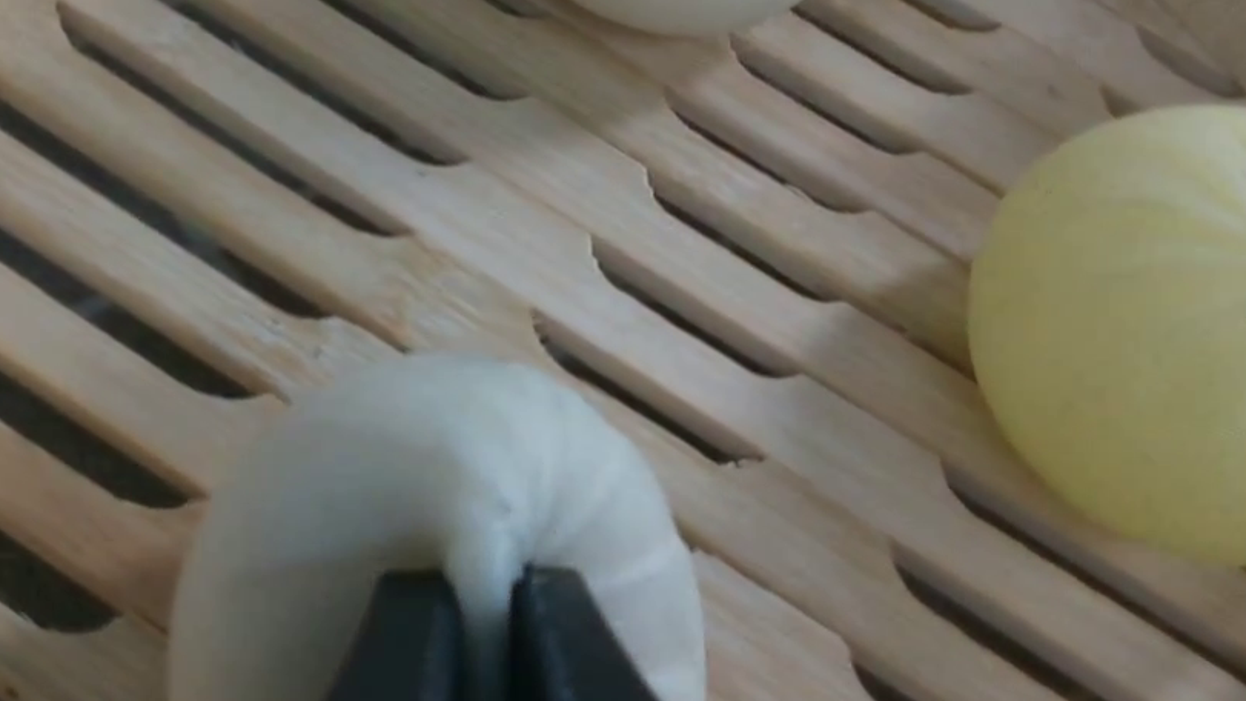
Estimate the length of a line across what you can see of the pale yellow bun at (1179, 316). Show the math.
True span ~ 5.6 cm
Edge pixels: (1179, 105), (1179, 554)
Apparent span = 554 - 105 = 449 px
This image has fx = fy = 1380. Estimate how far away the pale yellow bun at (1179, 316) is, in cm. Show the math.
Depth = focal length * true span / apparent span = 1380 * 5.6 / 449 = 17.2 cm
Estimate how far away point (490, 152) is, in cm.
18.7
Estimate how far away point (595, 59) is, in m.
0.197
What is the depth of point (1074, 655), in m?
0.169
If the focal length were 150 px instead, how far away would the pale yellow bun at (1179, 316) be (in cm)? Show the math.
Depth = focal length * true span / apparent span = 150 * 5.6 / 449 = 1.9 cm
